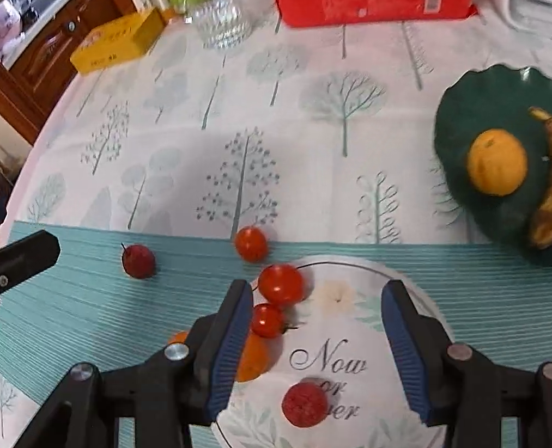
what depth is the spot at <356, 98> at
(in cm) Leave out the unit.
33.4
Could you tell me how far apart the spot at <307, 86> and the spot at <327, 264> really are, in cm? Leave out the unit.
21.3
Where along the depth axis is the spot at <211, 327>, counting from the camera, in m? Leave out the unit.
0.091
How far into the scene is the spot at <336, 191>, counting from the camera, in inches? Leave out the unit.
11.6
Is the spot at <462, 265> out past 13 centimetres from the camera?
Yes
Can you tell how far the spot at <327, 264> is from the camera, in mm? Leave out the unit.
269
